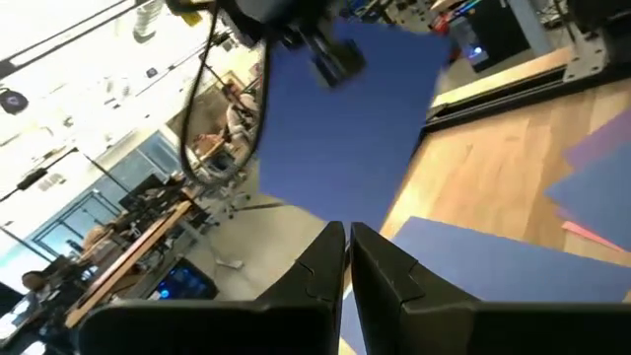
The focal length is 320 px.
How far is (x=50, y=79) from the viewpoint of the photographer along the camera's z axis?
154.92 inches

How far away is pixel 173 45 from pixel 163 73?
0.451m

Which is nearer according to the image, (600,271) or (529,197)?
(600,271)

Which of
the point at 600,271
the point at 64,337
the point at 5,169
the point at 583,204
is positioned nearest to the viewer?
the point at 600,271

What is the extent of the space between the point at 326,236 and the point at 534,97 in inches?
25.06

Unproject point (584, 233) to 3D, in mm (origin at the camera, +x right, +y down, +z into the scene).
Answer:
(291, 58, 345)

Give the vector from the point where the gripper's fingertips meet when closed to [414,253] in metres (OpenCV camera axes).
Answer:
(0.140, 0.095, 0.383)

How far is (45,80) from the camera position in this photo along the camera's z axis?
3.907 meters

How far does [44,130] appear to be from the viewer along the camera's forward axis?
3.895 metres

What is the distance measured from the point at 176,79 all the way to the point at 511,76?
501.3cm

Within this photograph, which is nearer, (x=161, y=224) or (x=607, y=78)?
(x=607, y=78)

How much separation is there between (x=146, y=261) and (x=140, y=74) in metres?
2.829

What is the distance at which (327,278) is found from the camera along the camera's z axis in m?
0.065

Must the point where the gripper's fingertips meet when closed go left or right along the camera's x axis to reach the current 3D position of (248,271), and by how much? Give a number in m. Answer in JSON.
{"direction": "left", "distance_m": 0.660}

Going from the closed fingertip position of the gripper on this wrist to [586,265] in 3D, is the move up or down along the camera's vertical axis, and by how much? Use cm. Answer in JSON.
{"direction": "down", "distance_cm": 6.8}

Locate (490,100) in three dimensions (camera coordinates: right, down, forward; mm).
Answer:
(365, -169, 669)

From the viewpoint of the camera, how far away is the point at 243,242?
12.114 ft

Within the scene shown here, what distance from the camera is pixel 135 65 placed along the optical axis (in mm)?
4480

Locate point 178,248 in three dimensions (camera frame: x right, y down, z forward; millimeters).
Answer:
(-1438, 713, 3297)

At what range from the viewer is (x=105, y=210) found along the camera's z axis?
396.5 centimetres

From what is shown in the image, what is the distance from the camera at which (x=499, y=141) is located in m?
0.560

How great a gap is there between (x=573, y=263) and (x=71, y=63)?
529.4 centimetres

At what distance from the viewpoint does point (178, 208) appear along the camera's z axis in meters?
2.977

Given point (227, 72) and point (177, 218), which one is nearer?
point (177, 218)

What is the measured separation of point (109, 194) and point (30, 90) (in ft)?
5.061

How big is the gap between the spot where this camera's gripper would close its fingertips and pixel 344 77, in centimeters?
21.1

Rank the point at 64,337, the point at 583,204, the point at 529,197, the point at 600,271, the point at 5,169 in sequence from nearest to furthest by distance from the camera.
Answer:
the point at 600,271 < the point at 583,204 < the point at 529,197 < the point at 64,337 < the point at 5,169
